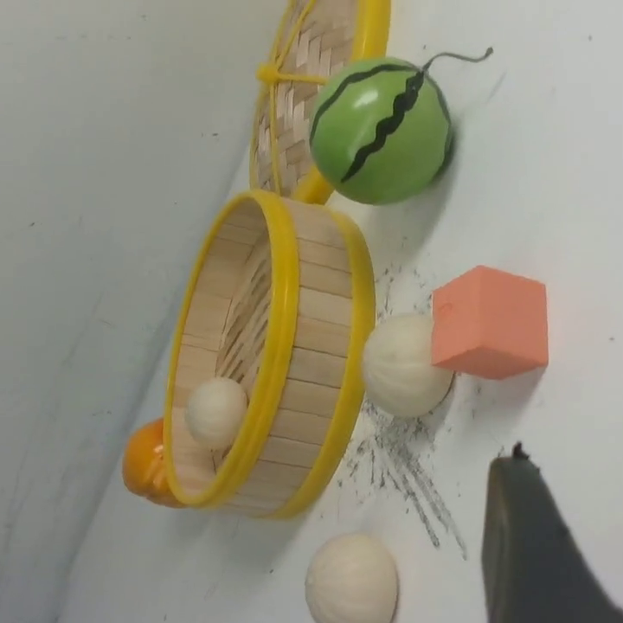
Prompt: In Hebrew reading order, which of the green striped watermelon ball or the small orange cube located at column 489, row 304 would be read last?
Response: the green striped watermelon ball

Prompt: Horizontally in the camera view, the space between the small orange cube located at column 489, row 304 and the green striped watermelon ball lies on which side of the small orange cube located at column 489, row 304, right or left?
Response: left

